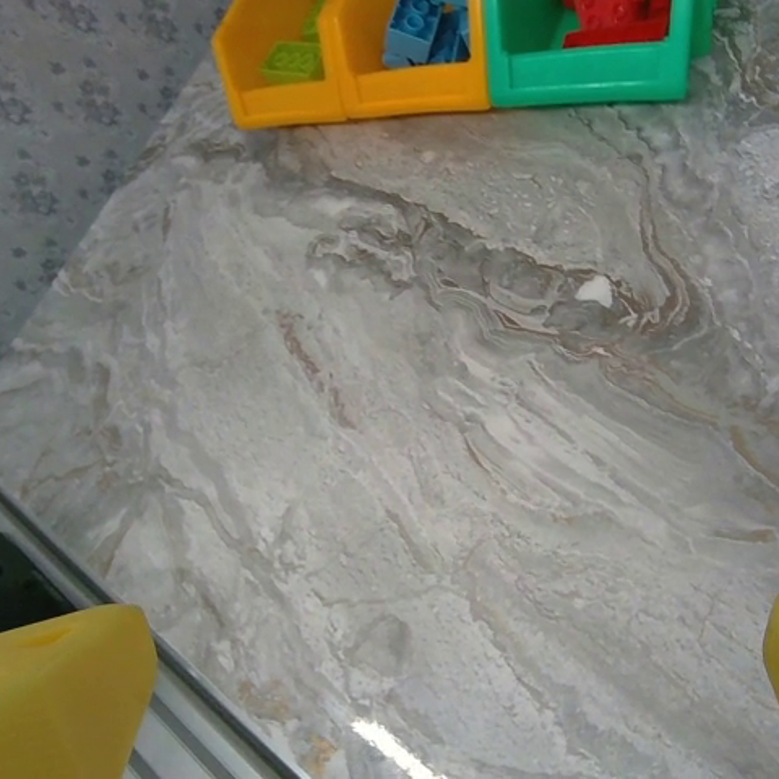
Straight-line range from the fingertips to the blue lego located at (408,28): 45 cm.
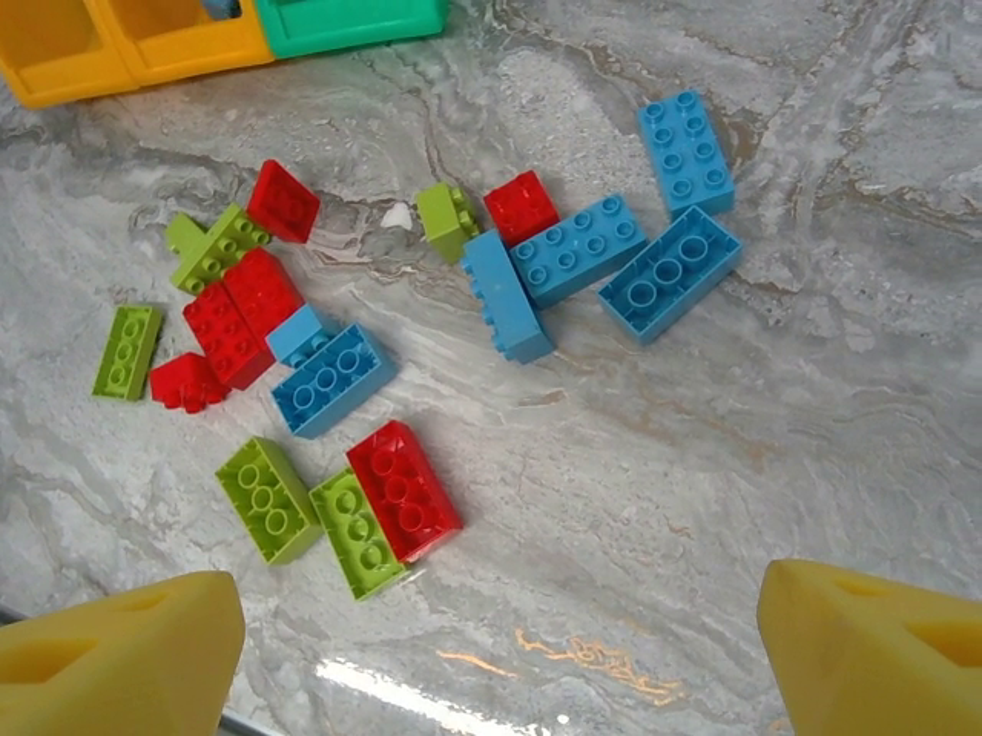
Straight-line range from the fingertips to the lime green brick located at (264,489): 26 cm.
